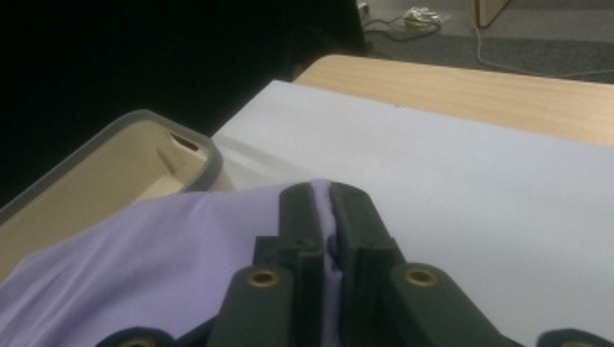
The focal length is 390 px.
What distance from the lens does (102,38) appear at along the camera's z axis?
34.44 inches

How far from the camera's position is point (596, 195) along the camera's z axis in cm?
27.2

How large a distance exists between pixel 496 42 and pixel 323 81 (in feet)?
4.18

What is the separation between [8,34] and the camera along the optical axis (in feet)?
2.42

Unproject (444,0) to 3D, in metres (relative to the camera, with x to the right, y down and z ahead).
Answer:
(0.646, -0.811, 1.888)

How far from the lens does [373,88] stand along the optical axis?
48.3 centimetres

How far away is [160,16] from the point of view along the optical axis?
966mm

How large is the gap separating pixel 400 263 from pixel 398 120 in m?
0.34

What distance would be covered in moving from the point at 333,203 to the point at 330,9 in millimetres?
1384

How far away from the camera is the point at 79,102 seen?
87.9 cm

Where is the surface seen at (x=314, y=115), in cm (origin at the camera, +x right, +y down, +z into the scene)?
(0.8, -6.6, 45.1)

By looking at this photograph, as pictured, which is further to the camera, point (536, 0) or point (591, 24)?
point (536, 0)

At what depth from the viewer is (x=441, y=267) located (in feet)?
0.90

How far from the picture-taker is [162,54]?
3.291 feet

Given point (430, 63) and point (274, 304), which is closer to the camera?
point (274, 304)

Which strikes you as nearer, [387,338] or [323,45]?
[387,338]

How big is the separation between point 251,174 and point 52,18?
2.231 feet

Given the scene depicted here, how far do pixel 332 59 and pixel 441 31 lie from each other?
134.5 centimetres

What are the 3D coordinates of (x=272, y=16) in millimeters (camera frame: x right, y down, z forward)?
(-109, -495, 1243)

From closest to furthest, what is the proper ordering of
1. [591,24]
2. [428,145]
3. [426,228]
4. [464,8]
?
[426,228] → [428,145] → [591,24] → [464,8]

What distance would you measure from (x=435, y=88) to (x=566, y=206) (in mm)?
209

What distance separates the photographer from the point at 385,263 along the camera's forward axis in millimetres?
79

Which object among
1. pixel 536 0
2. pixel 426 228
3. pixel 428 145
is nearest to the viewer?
pixel 426 228
